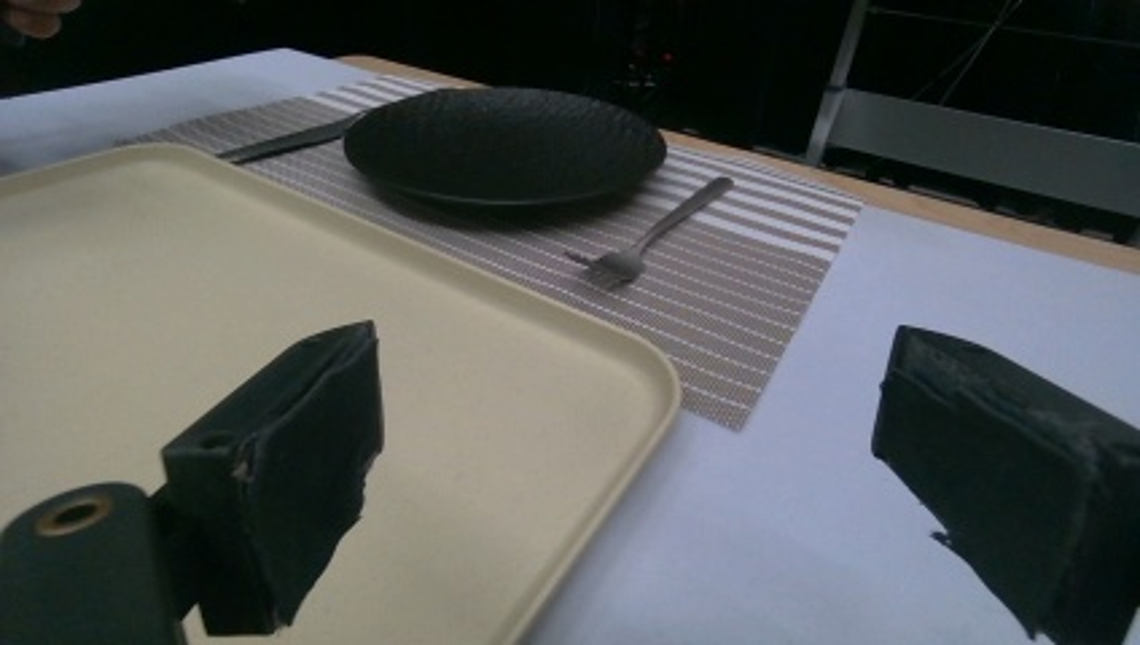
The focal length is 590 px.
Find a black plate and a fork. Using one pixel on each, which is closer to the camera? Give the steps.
Black plate: at (496, 146), depth ≈ 40.5 cm
Fork: at (614, 270), depth ≈ 30.0 cm
Depths: 30.0 < 40.5
Closer to the camera: fork
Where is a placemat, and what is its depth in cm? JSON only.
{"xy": [719, 302], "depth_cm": 28.5}
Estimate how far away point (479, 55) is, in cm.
151.3
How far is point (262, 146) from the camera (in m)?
0.403
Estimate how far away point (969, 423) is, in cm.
7.5
